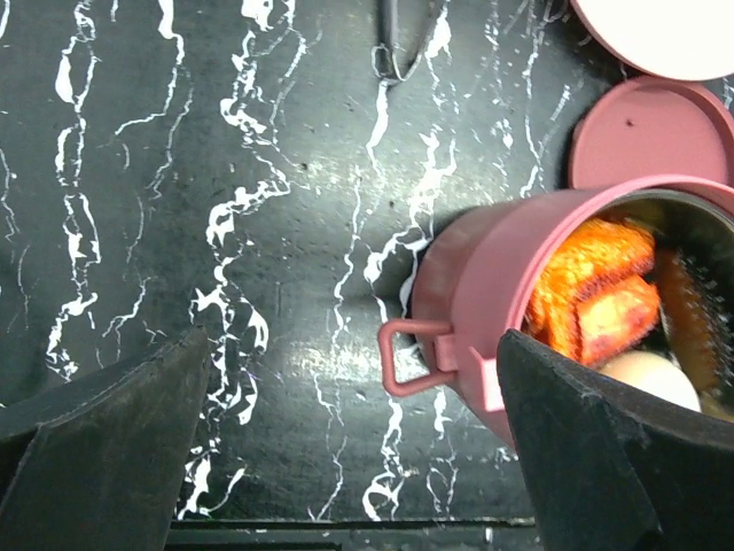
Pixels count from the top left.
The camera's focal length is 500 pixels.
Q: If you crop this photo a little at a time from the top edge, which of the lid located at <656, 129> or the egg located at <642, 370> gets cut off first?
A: The lid.
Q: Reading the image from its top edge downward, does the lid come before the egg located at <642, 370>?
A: Yes.
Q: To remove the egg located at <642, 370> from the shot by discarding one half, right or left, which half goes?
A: Right.
